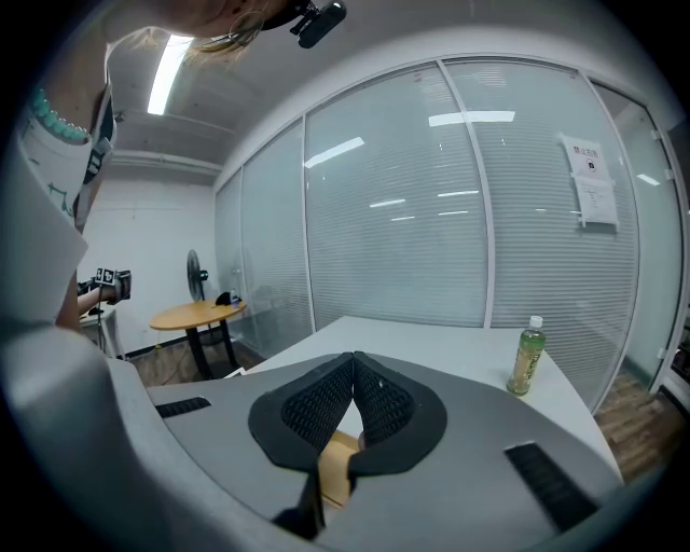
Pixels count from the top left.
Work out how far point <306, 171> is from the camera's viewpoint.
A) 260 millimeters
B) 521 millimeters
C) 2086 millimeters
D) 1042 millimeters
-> D
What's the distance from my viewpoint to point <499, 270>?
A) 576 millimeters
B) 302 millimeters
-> A
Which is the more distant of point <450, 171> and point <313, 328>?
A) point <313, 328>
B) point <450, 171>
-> A
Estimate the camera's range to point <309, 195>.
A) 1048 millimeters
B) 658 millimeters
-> A
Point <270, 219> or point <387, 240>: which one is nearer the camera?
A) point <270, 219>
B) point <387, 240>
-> B
